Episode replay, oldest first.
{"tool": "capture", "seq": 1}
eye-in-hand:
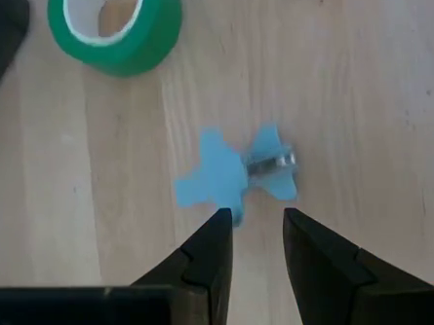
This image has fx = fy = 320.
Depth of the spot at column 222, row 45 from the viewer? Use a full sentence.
The depth of the spot at column 222, row 45 is 6.2 inches.

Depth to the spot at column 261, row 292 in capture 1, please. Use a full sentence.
By my estimate, the spot at column 261, row 292 in capture 1 is 5.9 inches from the camera.

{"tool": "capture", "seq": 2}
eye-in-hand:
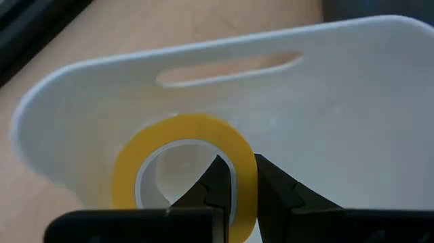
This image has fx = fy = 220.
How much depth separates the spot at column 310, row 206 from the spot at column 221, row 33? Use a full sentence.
The range offset of the spot at column 221, row 33 beyond the spot at column 310, row 206 is 3.3 inches.

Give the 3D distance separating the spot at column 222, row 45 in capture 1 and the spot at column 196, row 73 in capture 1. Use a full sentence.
The spot at column 222, row 45 in capture 1 and the spot at column 196, row 73 in capture 1 are 0.7 inches apart.

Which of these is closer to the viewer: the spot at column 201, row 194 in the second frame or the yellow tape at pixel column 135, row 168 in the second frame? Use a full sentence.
Depth-wise, of the spot at column 201, row 194 in the second frame and the yellow tape at pixel column 135, row 168 in the second frame, the nearer is the spot at column 201, row 194 in the second frame.

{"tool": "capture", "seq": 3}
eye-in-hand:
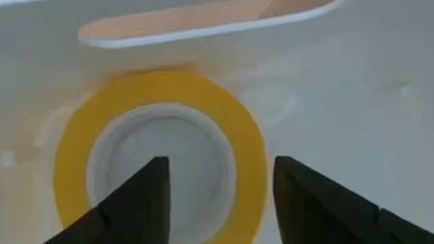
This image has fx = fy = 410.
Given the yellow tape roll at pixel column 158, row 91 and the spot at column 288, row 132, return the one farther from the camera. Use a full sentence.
Out of the yellow tape roll at pixel column 158, row 91 and the spot at column 288, row 132, the one further from the camera is the spot at column 288, row 132.

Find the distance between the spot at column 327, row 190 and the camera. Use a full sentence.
The spot at column 327, row 190 is at a depth of 3.4 inches.

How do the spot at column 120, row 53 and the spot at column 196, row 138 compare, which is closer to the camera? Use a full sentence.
Weighing the spot at column 120, row 53 against the spot at column 196, row 138 for camera distance, the nearer is the spot at column 120, row 53.

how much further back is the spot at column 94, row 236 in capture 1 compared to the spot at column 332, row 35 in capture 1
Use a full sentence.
Depth-wise, the spot at column 94, row 236 in capture 1 exceeds the spot at column 332, row 35 in capture 1 by 1.4 inches.

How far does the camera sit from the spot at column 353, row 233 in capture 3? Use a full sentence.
The range from the camera to the spot at column 353, row 233 in capture 3 is 2.7 inches.

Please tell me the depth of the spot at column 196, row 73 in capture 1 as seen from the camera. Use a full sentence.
The spot at column 196, row 73 in capture 1 lies at roughly 6.3 inches from the camera.

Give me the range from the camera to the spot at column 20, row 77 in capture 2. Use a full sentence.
The camera depth at the spot at column 20, row 77 in capture 2 is 5.4 inches.

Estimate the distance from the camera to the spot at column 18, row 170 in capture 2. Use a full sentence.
The distance between the lens and the spot at column 18, row 170 in capture 2 is 5.3 inches.

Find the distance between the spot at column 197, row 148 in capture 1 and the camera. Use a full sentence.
The camera sees the spot at column 197, row 148 in capture 1 at a depth of 6.3 inches.

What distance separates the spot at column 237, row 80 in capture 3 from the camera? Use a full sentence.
In camera coordinates, the spot at column 237, row 80 in capture 3 has a depth of 5.4 inches.

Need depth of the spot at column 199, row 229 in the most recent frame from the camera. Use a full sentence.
The photo places the spot at column 199, row 229 in the most recent frame at a depth of 4.9 inches.

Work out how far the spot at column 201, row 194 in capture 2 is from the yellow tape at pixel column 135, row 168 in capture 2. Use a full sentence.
A string stretched from the spot at column 201, row 194 in capture 2 to the yellow tape at pixel column 135, row 168 in capture 2 would measure 1.4 inches.

